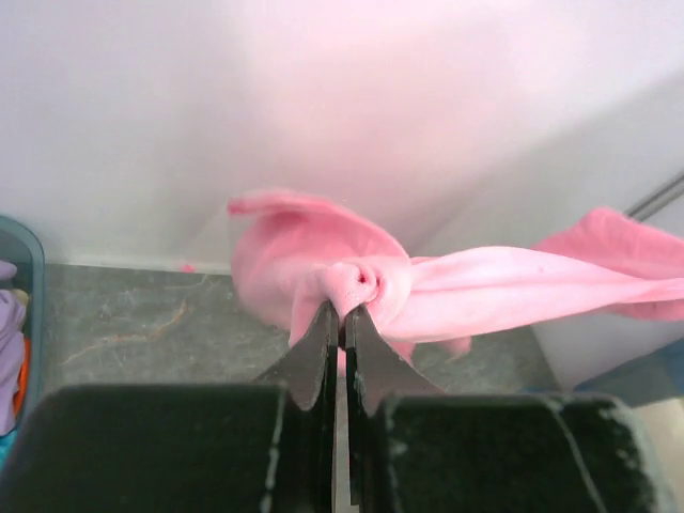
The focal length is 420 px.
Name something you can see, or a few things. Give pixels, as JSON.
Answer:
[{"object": "bunched pink cloth", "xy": [363, 280]}]

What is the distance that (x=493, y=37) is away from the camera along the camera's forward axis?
467mm

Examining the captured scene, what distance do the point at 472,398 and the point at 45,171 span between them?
601 mm

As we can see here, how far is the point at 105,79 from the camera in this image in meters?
0.420

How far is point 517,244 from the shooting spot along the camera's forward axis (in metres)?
0.854

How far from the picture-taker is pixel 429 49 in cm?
46.5

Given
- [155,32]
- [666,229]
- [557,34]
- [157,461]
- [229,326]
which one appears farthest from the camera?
[666,229]

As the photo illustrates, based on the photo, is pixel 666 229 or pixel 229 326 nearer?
pixel 229 326

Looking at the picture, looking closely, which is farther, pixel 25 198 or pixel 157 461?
pixel 25 198

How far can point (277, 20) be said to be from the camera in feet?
1.339

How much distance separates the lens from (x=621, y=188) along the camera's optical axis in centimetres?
76.8

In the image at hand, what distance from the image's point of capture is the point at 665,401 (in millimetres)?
645

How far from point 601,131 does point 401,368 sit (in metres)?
0.693

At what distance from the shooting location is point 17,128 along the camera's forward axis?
0.443m

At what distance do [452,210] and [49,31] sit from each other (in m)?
0.578

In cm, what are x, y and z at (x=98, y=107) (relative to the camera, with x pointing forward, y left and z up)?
(44.2, 26.6, 16.1)

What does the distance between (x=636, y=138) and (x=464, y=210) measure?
0.940 feet

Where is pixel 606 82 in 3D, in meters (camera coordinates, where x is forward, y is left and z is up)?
(0.553, -0.345, 0.234)
